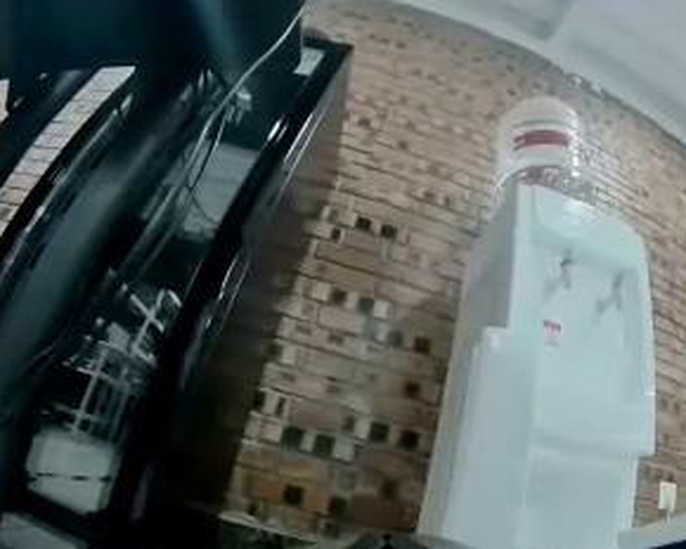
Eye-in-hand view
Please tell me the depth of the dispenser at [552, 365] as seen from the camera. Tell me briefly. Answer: I'd say 18.7in.
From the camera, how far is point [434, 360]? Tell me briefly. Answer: About 33.0in.
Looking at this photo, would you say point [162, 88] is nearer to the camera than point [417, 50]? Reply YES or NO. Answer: YES
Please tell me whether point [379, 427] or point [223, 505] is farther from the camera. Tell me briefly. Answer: I think point [379, 427].
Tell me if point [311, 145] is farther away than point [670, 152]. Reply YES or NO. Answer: NO
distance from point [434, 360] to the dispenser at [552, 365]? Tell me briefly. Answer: 15.1in or so.
